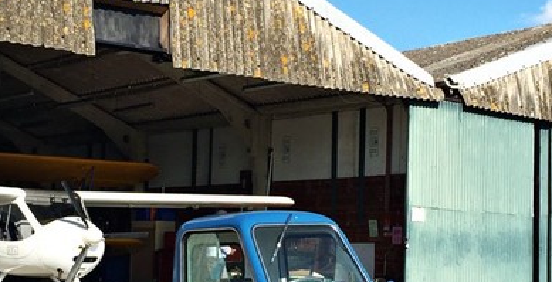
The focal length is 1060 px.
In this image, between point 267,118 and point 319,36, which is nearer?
point 319,36

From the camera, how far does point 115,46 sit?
17.8 m

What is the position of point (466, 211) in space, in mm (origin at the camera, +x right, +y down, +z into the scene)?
(3962, 1484, 22361)

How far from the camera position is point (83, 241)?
19516 millimetres

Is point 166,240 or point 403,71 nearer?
point 403,71

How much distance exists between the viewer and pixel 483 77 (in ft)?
73.8

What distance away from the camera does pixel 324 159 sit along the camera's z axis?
948 inches

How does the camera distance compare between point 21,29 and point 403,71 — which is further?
point 403,71

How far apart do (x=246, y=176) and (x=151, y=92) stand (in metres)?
3.12

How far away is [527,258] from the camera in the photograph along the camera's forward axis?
923 inches

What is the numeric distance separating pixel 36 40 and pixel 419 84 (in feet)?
27.0

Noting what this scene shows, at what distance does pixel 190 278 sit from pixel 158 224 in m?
20.6

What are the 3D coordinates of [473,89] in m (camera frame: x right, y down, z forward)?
(4.07, -1.05, 22.22)

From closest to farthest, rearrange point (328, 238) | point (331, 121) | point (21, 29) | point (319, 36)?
1. point (328, 238)
2. point (21, 29)
3. point (319, 36)
4. point (331, 121)

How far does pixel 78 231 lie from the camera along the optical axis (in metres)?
19.6

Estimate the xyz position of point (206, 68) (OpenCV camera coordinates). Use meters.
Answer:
(-1.23, -1.27, 18.68)

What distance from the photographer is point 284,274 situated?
7075 millimetres

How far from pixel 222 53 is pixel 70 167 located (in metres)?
7.15

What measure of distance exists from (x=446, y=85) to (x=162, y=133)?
10.1 meters

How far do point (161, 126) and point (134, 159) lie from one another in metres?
1.30

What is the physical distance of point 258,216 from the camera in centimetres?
723

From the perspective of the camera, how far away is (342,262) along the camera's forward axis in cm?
732

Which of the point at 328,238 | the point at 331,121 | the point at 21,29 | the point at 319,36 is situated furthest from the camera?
the point at 331,121
